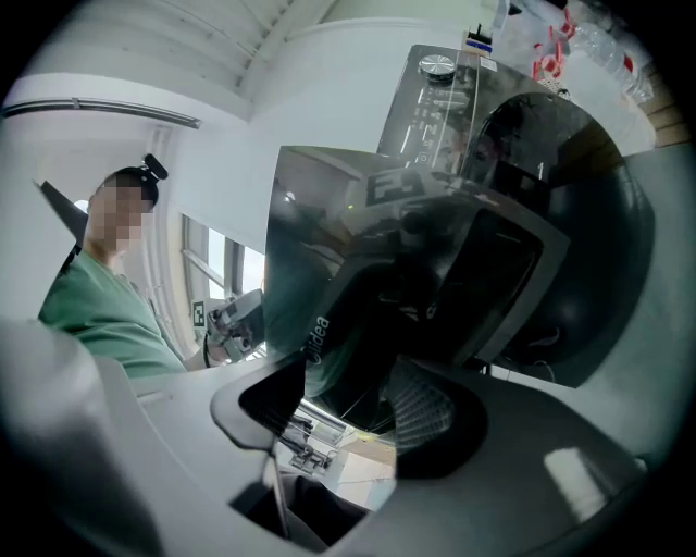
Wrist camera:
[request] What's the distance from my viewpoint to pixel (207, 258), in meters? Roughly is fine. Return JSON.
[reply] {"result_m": 2.25}
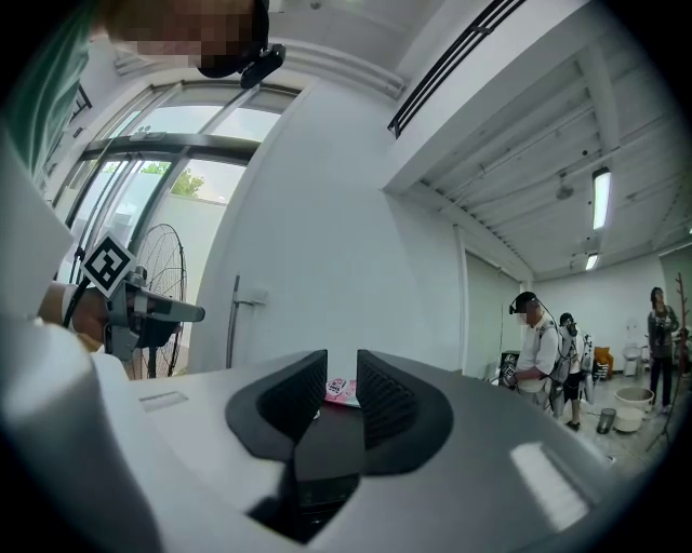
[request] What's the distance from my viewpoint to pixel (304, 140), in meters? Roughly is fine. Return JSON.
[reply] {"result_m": 1.24}
